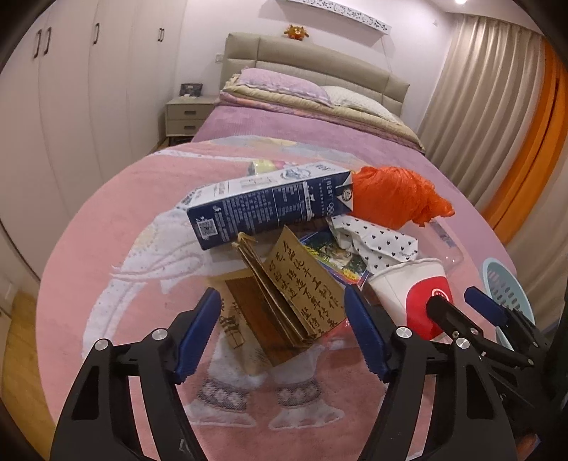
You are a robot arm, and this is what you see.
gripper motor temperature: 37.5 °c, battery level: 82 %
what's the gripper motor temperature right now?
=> the gripper motor is at 37.5 °c.
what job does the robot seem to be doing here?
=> probably clearing up clutter from the bed
Point (339, 411) is how far from the dark blue milk carton at (266, 204)?
=> Roughly 16.5 cm
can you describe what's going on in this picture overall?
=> a black gripper with blue pads on its fingers is held over a bed, where a pile of packaging and other odds and ends sits on a pink patterned cover. the pile includes a dark blue and white carton, folded brown paper or cardboard, a crumpled orange plastic bag and a red and white container. behind it are pillows and a padded headboard, with white wardrobes on the left and curtains on the right.
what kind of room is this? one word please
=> bedroom
